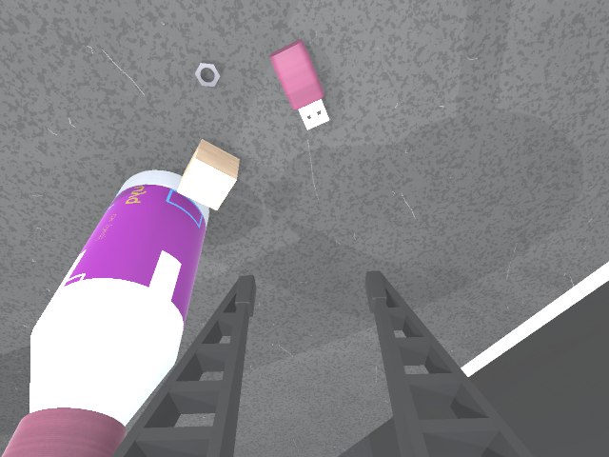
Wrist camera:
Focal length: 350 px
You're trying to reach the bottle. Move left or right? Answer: left
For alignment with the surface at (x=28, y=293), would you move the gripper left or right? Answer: left
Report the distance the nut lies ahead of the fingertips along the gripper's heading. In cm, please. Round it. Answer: 6
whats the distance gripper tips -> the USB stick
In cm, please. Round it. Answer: 9
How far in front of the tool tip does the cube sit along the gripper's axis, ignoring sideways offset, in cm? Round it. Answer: 5
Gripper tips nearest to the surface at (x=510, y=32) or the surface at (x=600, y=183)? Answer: surface at (x=510, y=32)
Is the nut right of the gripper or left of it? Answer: left
